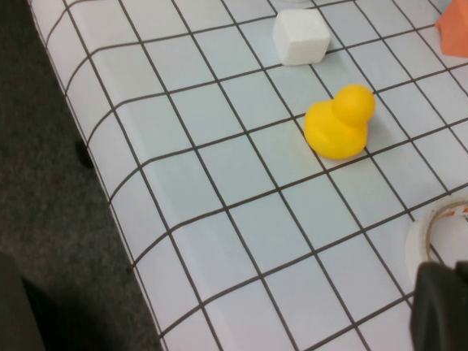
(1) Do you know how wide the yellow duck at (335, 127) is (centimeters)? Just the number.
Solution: 4.5
